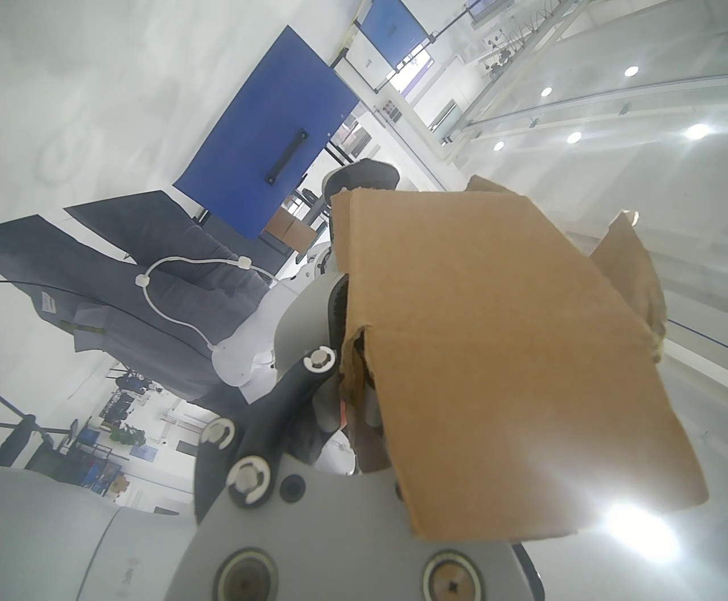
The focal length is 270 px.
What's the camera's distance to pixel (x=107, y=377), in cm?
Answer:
~456 centimeters
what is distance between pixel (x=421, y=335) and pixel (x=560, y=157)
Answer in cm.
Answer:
~635 centimeters
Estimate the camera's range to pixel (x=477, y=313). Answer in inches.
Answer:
~3 inches
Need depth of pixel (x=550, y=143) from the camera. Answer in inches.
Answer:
~187 inches
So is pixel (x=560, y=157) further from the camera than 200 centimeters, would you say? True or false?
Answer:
true
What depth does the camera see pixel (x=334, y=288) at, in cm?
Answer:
~11 centimeters
